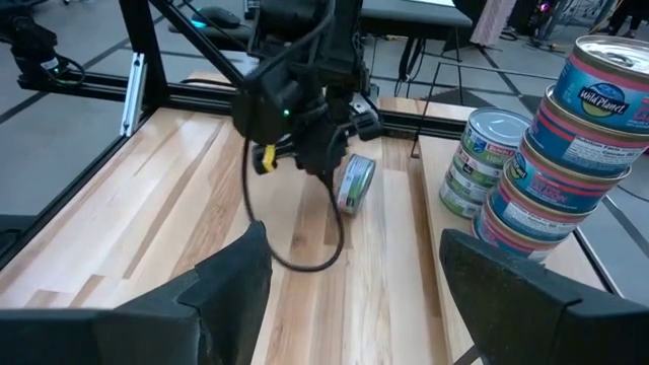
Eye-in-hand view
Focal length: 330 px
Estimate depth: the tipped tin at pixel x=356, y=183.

45.5 centimeters.

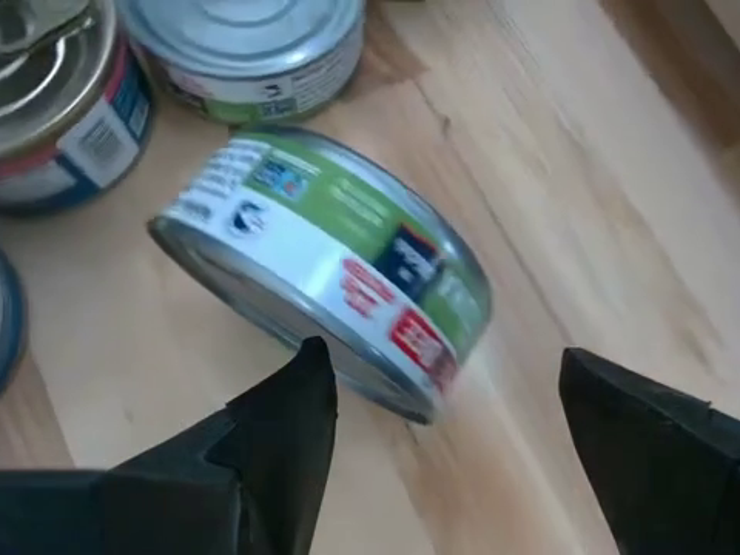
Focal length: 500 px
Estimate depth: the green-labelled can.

9.2 centimeters.

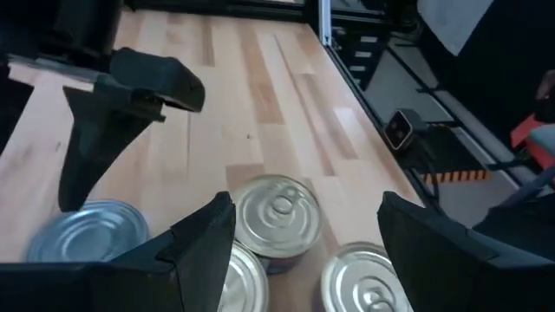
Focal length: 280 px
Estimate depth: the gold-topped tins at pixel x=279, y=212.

25.6 centimeters.

